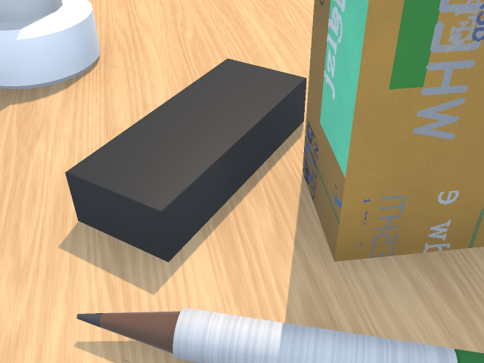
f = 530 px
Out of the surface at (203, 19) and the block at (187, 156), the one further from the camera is the surface at (203, 19).
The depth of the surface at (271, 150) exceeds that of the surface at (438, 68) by 9.7 centimeters.
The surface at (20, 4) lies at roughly 29.1 centimeters from the camera.
